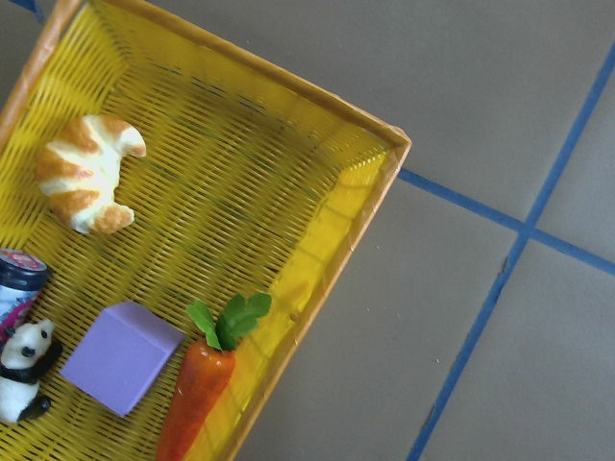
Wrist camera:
viewer distance to point (447, 225) ... 15.6 inches.
distance from camera to point (577, 263) ... 15.5 inches.
point (528, 350) range from camera ... 15.6 inches.
point (164, 155) depth from viewpoint ... 15.5 inches.
depth reading for point (179, 264) ... 15.6 inches.
depth of point (278, 391) ... 16.0 inches.
